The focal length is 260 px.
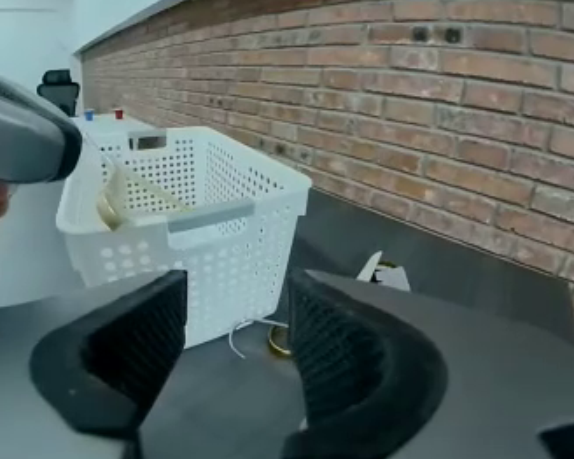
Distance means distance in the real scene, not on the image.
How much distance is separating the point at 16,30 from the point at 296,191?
14.651ft

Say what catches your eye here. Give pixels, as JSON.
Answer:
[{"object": "basket", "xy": [203, 205]}]

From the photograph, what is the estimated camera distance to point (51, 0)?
69.28 inches

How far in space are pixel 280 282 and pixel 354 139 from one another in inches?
18.27

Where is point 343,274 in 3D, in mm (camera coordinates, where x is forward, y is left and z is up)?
(502, -102, -81)

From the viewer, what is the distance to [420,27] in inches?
17.87

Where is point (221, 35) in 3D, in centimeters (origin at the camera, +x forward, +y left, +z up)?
(80.8, 23.5, 73.2)

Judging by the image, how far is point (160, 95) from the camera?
1255 mm

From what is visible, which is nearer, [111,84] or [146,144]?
[146,144]

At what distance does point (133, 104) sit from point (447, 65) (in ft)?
6.21

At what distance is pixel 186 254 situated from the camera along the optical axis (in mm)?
238

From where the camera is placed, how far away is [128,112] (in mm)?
1655

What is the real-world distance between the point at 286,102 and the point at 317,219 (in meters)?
0.38

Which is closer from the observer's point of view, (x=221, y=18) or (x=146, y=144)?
(x=146, y=144)

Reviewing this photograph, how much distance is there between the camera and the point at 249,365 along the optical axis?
332 millimetres

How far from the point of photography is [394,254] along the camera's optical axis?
1.843ft

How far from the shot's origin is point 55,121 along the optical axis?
0.07m

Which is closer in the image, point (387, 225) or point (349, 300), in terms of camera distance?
point (349, 300)
